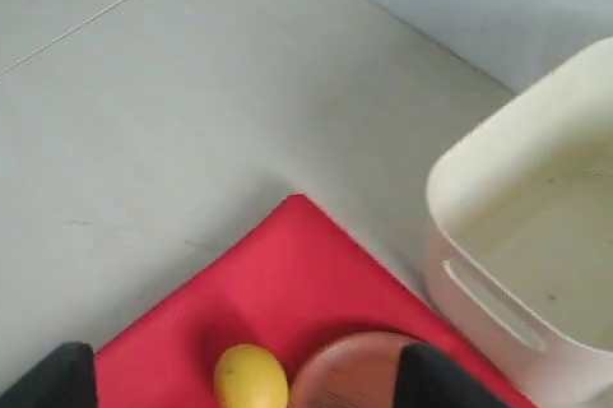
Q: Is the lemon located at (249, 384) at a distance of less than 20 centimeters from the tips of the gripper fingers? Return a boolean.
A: False
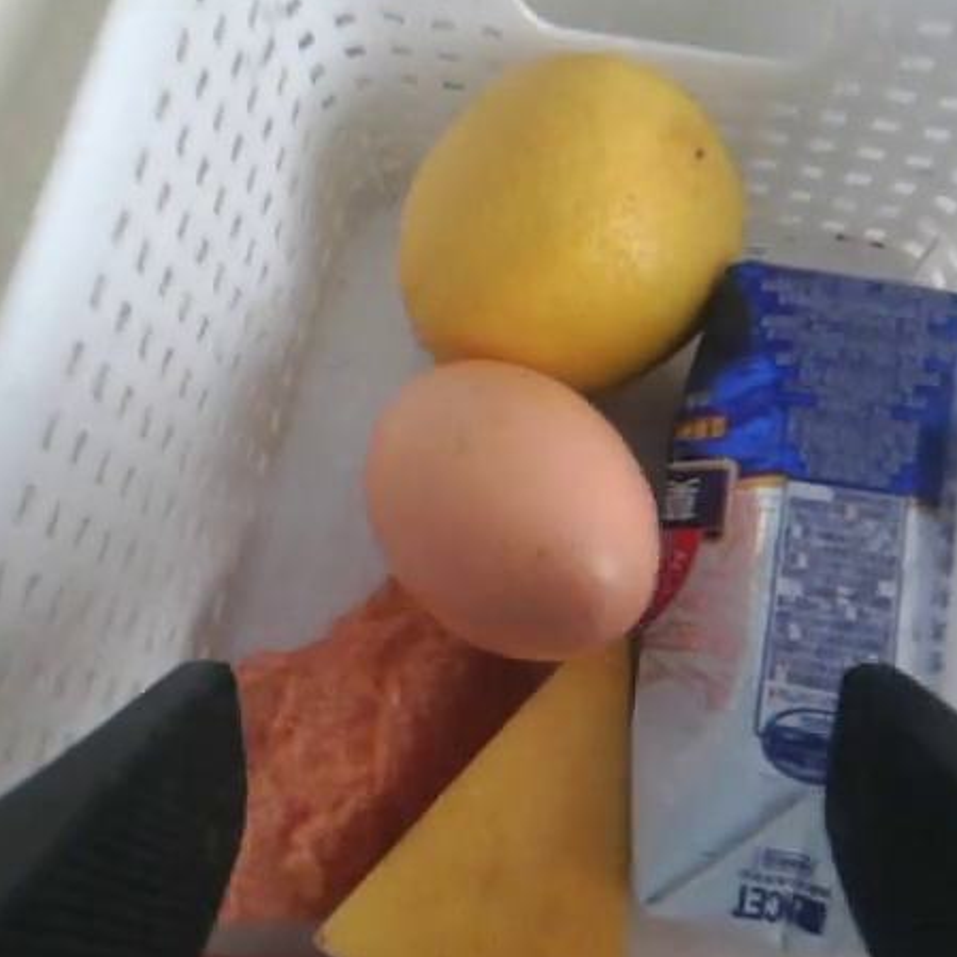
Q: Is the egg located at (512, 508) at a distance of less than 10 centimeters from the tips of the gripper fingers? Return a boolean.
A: True
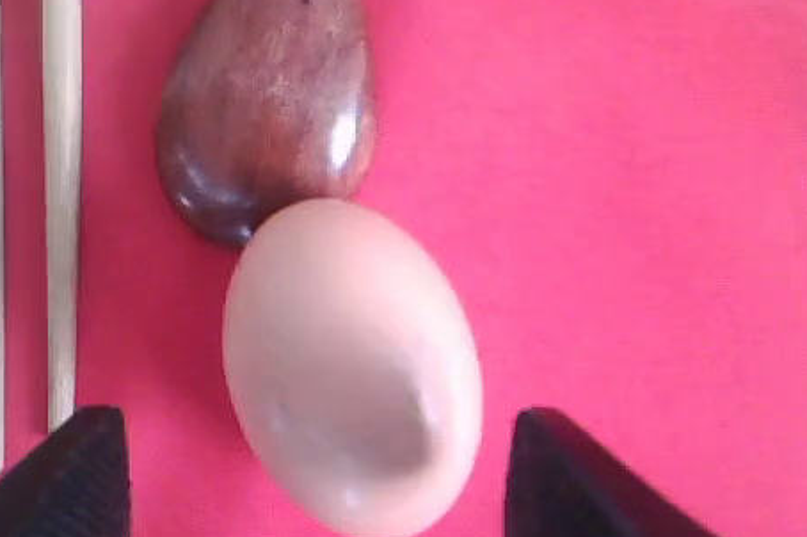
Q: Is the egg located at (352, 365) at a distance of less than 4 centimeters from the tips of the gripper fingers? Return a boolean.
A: True
